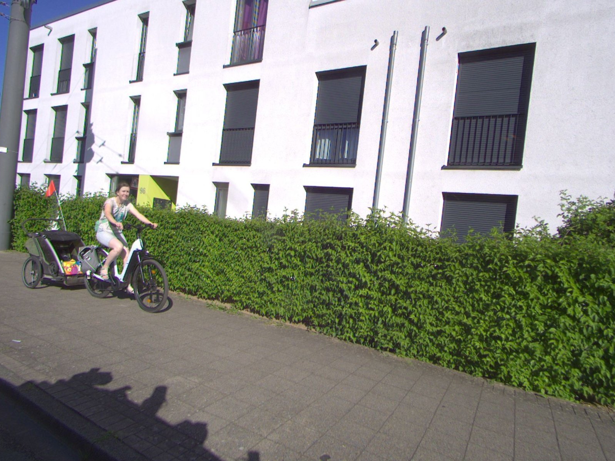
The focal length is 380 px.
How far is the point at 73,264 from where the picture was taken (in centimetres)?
636

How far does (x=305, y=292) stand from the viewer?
554 centimetres

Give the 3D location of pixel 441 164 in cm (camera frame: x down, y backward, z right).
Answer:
(-134, -803, 284)

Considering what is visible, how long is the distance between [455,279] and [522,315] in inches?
29.6

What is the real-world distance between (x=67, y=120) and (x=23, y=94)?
641 centimetres

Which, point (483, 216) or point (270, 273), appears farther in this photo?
point (483, 216)

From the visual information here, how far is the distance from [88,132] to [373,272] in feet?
47.7

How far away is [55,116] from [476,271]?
19.0 m

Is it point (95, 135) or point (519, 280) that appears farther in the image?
point (95, 135)

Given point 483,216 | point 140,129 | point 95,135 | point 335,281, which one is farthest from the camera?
point 95,135

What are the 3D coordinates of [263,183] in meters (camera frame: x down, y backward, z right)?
(-1.24, -10.48, -1.19)

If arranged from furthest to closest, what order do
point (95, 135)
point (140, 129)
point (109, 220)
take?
point (95, 135) > point (140, 129) > point (109, 220)

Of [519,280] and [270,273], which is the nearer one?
[519,280]

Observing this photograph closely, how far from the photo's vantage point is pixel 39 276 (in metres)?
6.18

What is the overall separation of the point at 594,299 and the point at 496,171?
4.32 m

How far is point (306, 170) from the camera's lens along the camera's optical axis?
9.75 m

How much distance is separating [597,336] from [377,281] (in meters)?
2.33

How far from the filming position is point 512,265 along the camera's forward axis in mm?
4006

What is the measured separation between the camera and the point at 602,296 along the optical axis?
364 centimetres

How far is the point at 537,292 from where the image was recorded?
3.83 meters

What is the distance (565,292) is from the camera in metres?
3.83

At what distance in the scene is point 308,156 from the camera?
987cm

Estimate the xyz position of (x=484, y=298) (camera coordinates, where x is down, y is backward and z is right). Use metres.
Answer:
(0.73, -4.16, 1.97)
